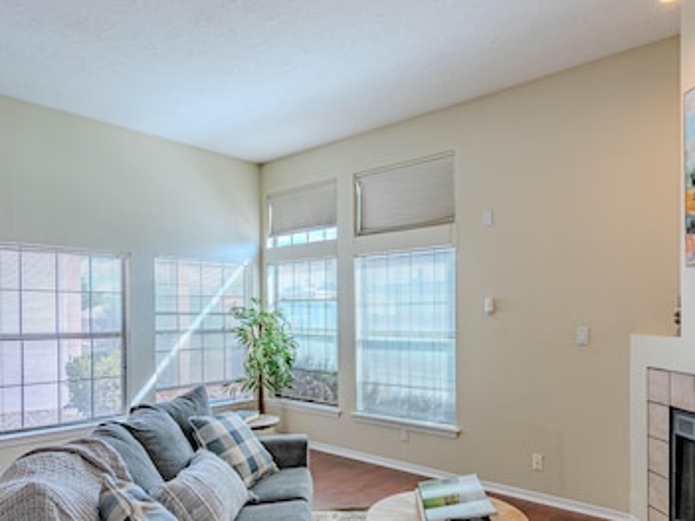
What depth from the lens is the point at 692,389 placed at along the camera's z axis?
2677 millimetres

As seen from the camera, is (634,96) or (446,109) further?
(446,109)

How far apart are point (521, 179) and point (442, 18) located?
1.30 metres

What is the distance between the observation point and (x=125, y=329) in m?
4.89

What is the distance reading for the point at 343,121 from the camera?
4851 millimetres

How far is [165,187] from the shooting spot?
5339mm

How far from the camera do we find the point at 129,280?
4.97 metres

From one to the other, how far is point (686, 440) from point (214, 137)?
4556 millimetres

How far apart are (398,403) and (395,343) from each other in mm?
532

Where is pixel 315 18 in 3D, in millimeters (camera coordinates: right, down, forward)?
(-161, -1338, 3241)

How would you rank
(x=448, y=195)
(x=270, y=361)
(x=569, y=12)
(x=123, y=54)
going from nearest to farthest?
1. (x=569, y=12)
2. (x=123, y=54)
3. (x=448, y=195)
4. (x=270, y=361)

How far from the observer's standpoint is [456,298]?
4284 millimetres

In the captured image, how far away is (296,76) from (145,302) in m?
2.48

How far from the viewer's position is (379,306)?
490cm

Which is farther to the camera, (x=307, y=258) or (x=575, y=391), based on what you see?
(x=307, y=258)

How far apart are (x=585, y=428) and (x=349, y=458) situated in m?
2.29

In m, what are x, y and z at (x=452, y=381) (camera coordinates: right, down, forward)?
(0.87, 1.01, 4.27)

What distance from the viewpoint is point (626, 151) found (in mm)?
3418

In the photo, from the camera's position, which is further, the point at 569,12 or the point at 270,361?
the point at 270,361

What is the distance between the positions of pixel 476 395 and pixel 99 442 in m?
2.85

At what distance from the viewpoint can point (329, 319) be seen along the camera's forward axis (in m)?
5.35

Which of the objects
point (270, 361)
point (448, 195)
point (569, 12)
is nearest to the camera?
point (569, 12)

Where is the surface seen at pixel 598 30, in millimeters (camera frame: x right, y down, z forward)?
(1504, -1338, 3276)
